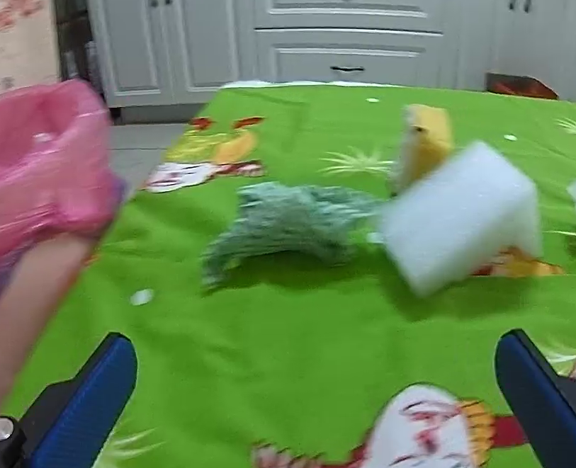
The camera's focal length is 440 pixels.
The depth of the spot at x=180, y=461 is 16.3 centimeters.
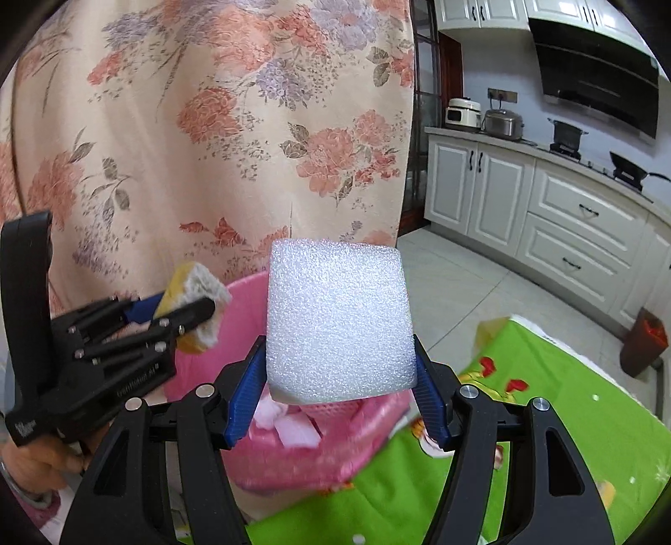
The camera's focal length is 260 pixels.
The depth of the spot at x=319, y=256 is 10.9 centimeters.
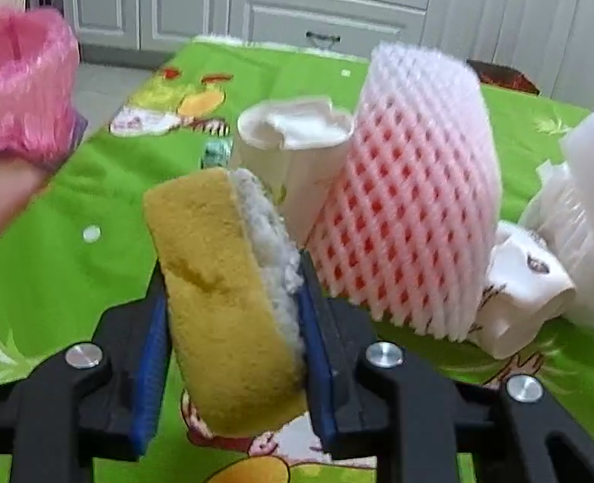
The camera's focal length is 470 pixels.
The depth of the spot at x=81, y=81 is 170.1 centimeters.
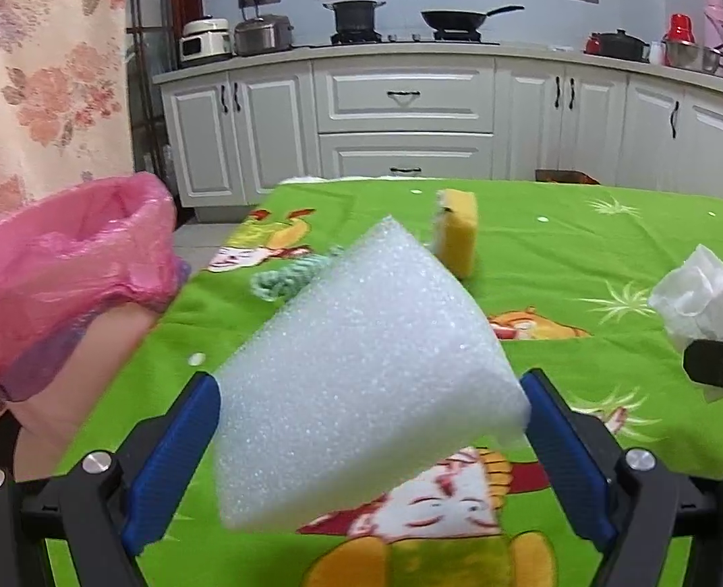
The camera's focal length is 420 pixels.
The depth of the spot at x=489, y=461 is 17.6 centimeters.
